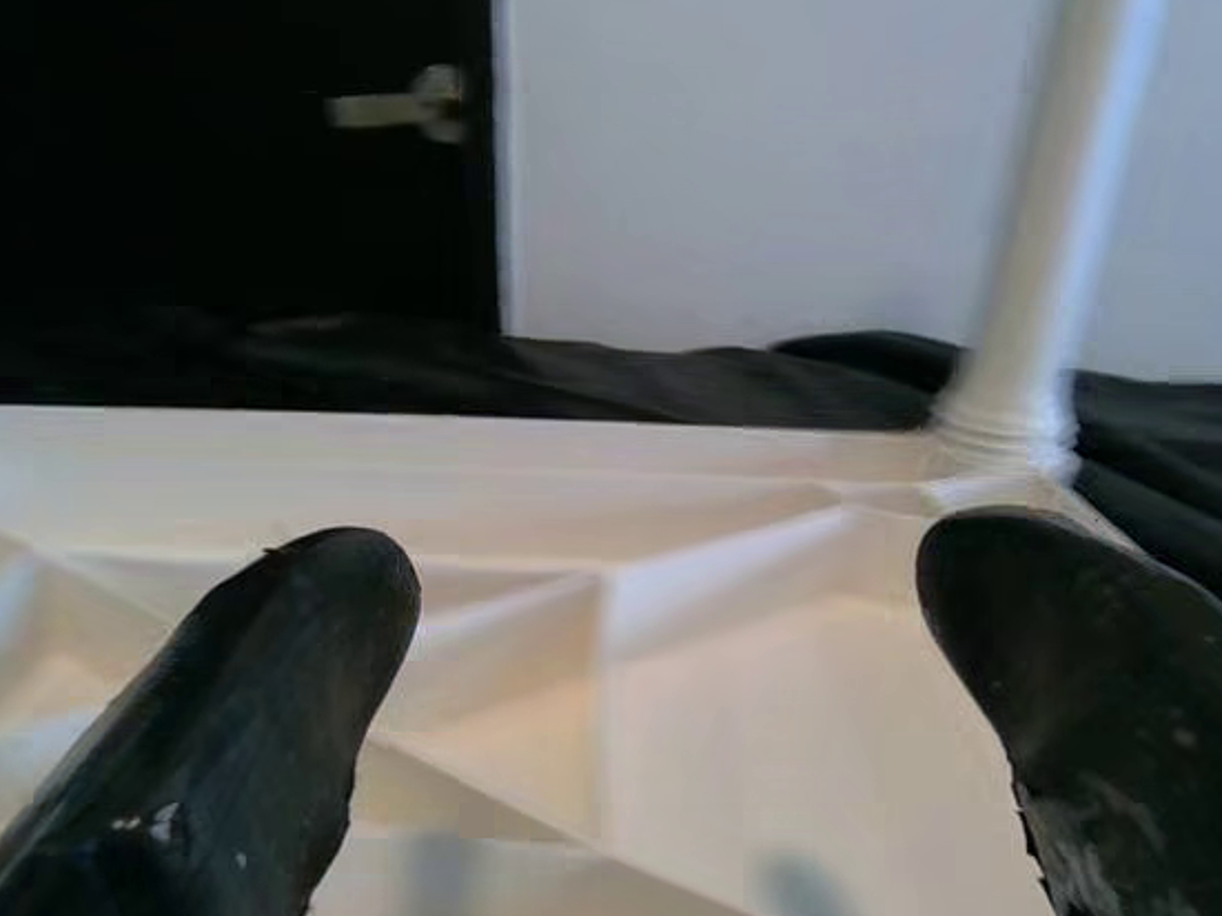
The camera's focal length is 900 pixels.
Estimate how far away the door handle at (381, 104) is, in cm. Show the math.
Physical size ≈ 12.2 cm
Opposite edges: (324, 104), (462, 104)
Apparent size = 462 − 324 = 138 px
Depth = focal length × physical size / apparent size = 900 × 12.2 / 138 = 79.6 cm
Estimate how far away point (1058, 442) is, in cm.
31.4
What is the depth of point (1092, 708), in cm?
7.1
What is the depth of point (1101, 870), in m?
0.071
